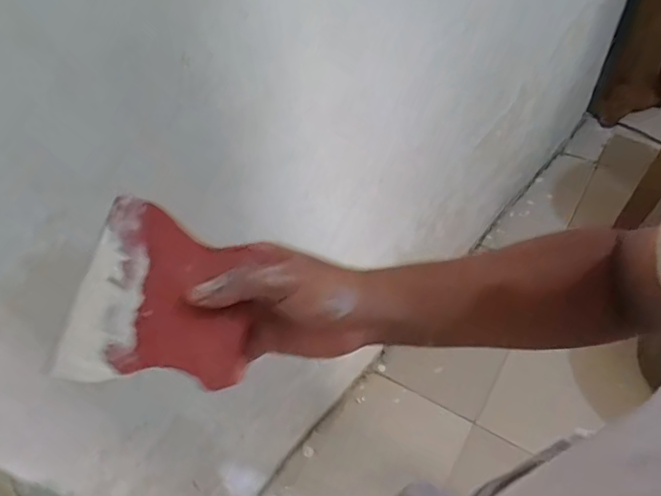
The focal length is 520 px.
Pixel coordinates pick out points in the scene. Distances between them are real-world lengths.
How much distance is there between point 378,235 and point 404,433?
589 mm

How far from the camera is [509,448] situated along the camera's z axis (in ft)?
4.833

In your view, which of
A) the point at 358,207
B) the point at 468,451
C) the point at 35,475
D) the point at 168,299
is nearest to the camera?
the point at 168,299

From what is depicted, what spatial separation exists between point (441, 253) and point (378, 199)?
466 millimetres

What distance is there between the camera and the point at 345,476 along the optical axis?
1.469m

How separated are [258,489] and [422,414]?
0.494 metres

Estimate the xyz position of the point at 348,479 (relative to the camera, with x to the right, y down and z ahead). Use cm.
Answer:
(4.9, 64.7, 146.9)

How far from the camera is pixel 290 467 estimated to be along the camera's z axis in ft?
4.753

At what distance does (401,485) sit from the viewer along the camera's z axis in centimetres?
147.2

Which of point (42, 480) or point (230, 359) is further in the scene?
point (42, 480)

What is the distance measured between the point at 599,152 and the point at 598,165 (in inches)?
2.46

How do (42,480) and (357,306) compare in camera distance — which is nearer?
(357,306)

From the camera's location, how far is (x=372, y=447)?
149.3 cm

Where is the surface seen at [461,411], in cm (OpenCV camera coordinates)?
(37.2, 46.5, 149.0)

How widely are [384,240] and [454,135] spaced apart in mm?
431

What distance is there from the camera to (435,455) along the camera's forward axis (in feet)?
4.893

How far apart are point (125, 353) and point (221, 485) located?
1.075m

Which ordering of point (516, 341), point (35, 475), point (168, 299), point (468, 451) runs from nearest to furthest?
point (168, 299) < point (516, 341) < point (35, 475) < point (468, 451)

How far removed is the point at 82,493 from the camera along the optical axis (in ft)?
2.673

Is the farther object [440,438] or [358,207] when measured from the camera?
[440,438]

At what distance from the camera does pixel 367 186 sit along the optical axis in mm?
1233

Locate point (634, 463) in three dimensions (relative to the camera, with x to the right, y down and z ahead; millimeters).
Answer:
(154, 109, 266)

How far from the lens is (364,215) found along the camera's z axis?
4.228 feet
